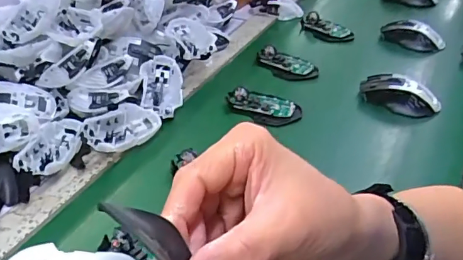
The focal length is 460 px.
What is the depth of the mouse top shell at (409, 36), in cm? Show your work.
Endpoints: (381, 27), (445, 45)
Physical span ~ 12.9 cm
Span in the image = sqrt((445 - 381)**2 + (45 - 27)**2) = 66 px
Distance = focal length * physical span / span in the image = 460 * 12.9 / 66 = 89.9 cm
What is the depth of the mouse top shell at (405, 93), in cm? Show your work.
Endpoints: (362, 80), (439, 112)
Physical span ~ 12.9 cm
Span in the image = sqrt((439 - 362)**2 + (112 - 80)**2) = 83 px
Distance = focal length * physical span / span in the image = 460 * 12.9 / 83 = 71.5 cm
